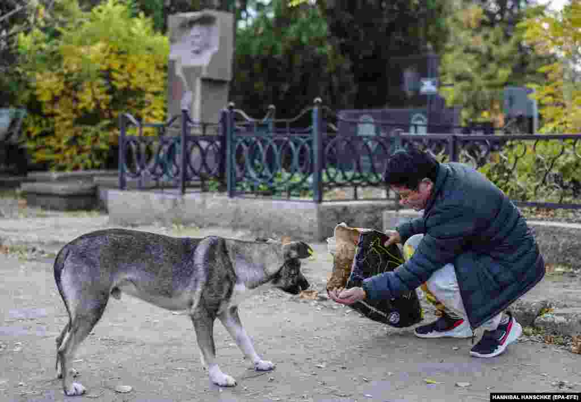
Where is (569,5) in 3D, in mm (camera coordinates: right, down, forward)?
(3358, -2350, 8930)

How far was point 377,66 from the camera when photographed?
26.6 metres

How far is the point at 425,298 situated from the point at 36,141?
12.5 meters

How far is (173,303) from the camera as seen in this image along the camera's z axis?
14.5ft

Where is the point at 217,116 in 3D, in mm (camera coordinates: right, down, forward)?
(-1375, -1582, 13875)

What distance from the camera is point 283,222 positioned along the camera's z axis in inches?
365

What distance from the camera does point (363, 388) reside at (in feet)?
13.9

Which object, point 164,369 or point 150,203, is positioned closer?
point 164,369

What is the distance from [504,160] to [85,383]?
5.57m

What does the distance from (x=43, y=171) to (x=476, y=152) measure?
36.3 ft

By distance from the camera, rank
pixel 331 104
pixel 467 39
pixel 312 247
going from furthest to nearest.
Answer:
pixel 467 39 > pixel 331 104 > pixel 312 247

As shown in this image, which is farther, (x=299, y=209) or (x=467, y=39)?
(x=467, y=39)

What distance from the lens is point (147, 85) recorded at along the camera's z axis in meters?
16.1

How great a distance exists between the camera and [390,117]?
17.1 metres

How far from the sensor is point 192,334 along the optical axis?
541 cm

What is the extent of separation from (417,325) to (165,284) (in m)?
2.13

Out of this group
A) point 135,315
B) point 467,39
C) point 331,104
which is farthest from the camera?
point 467,39

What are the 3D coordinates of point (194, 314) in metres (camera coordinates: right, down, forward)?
(-0.55, 0.65, 4.27)

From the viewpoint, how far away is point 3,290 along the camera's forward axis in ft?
22.9

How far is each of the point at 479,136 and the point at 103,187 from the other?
856 centimetres

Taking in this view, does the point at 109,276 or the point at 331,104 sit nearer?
the point at 109,276

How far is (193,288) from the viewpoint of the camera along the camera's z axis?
4.35 meters

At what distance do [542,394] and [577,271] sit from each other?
10.0 feet
